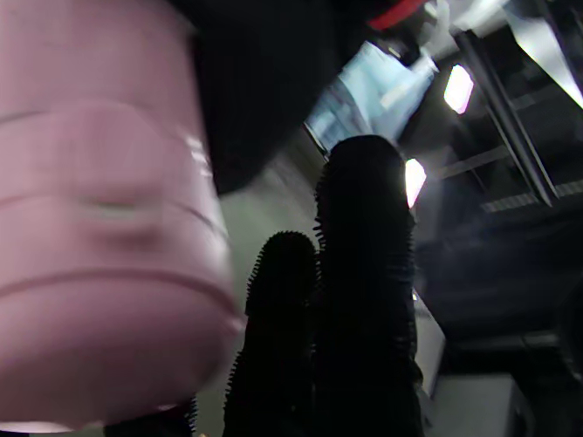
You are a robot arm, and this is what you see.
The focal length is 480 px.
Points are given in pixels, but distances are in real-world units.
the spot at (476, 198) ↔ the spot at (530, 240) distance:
0.65 m
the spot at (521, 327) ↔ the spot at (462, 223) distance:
1.13 m
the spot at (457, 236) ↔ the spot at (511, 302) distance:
0.80 m
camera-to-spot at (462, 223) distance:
4.11 m
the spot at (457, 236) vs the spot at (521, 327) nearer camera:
The spot at (521, 327)
